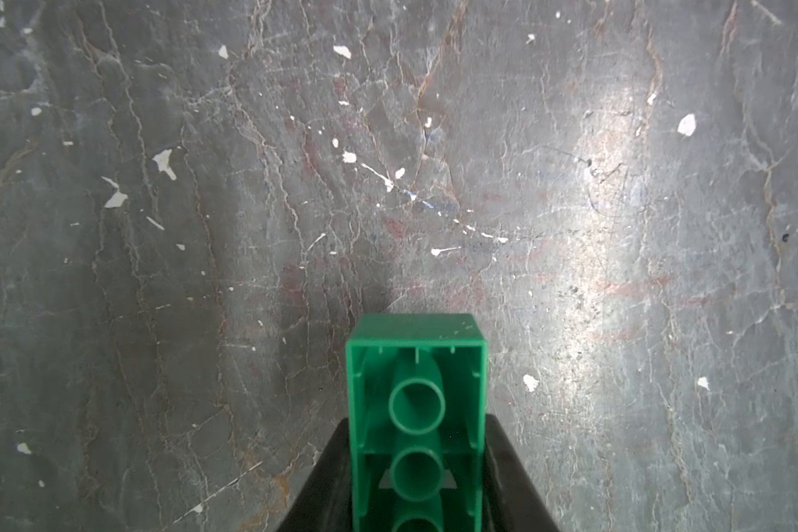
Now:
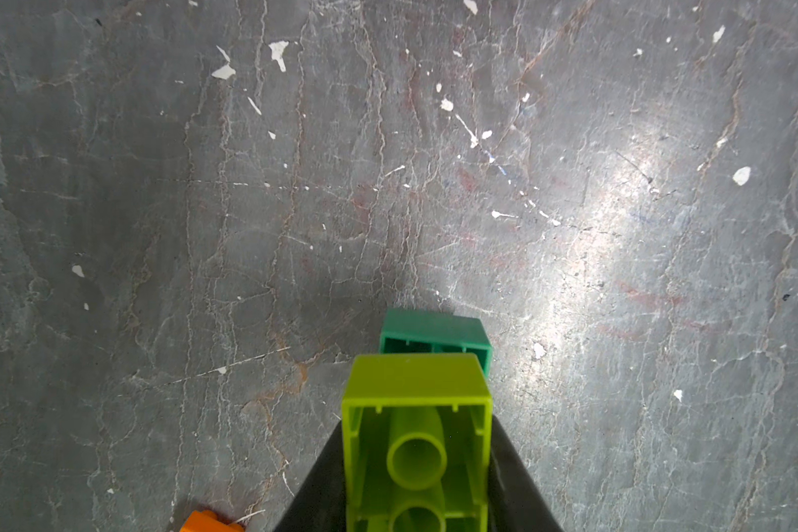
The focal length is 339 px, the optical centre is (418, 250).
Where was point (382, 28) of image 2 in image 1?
[260, 103]
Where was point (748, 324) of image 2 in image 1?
[754, 280]
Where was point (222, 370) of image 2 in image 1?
[198, 509]
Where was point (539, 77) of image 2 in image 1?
[436, 98]
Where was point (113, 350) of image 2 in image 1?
[80, 521]
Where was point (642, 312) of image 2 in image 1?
[630, 304]
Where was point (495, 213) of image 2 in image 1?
[435, 250]
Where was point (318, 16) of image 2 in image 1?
[194, 114]
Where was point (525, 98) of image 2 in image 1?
[428, 123]
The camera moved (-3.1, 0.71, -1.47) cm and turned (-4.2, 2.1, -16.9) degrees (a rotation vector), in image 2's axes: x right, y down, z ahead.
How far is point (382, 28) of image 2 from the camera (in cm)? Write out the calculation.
Match in image 1: (260, 103)
Lens distortion: small, but non-square pixels can throw off triangulation
Estimated depth ≈ 13.6 cm
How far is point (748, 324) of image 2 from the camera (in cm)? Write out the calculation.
Match in image 1: (754, 280)
Lens distortion: small
Corrected for the turn = (754, 280) rotated by (4.2, -2.1, 16.9) degrees = (708, 345)
Parallax in x = 708 - 748 = -40 px
Pixels from centre = 708 - 418 = 290 px
Depth = (focal length * move right - pixels from centre * move ahead) / parallax = (339 * (-3.1) - 290 * (-1.47)) / (-40) = (-1050.9 - (-426.3)) / (-40) = -624.6 / (-40) = 15.6 cm
